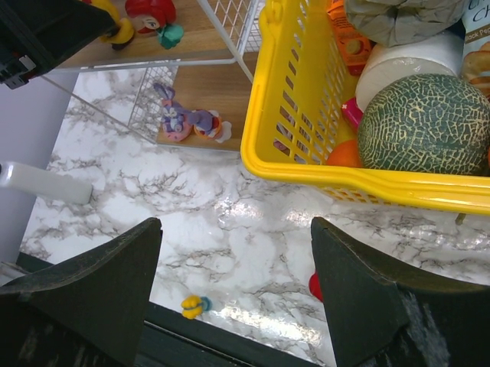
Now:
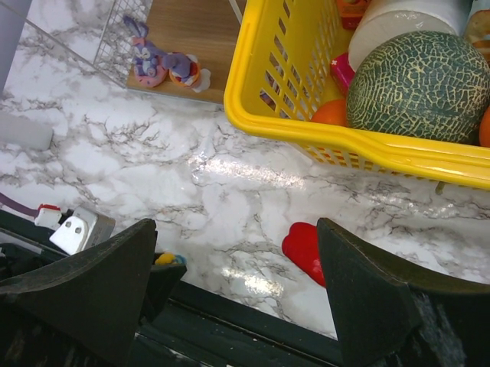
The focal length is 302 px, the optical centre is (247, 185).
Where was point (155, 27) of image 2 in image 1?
[180, 89]
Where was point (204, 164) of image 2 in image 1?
[229, 209]
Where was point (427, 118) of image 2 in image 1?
[433, 152]
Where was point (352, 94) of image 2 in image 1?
[361, 135]
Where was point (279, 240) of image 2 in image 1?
[306, 280]
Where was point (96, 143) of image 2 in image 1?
[130, 195]
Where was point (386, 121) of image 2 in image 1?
[394, 157]
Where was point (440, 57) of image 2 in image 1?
[437, 97]
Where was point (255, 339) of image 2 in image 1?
out of view
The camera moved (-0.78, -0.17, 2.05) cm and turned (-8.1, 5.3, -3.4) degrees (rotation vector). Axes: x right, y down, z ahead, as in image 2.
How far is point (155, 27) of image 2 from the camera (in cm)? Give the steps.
Match in image 1: (180, 89)
Lens distortion: small
Corrected for the turn = (180, 89) rotated by (8.1, -5.3, 3.4) degrees = (153, 31)
Disparity in y = 31 − 27 = 4 px, too small to triangulate
Depth by eye ≈ 52.5 cm
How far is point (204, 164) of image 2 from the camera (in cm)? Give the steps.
Match in image 1: (229, 209)
Lens distortion: small
Corrected for the turn = (229, 209) rotated by (8.1, -5.3, 3.4) degrees = (201, 164)
Disparity in x = 201 − 204 = -3 px, too small to triangulate
Depth by eye ≈ 47.2 cm
